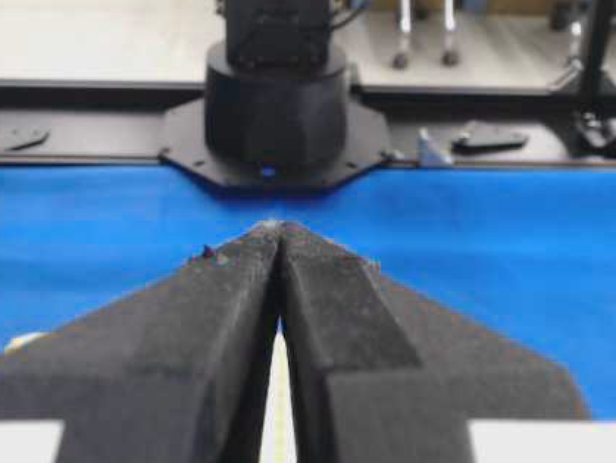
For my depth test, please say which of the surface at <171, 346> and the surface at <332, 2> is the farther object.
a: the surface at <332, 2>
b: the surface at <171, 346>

a

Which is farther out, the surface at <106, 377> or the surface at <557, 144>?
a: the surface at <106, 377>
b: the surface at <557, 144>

b

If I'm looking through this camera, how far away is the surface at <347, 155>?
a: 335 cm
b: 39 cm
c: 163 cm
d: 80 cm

d

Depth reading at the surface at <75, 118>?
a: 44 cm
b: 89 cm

b

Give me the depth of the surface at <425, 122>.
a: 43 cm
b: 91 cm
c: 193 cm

b

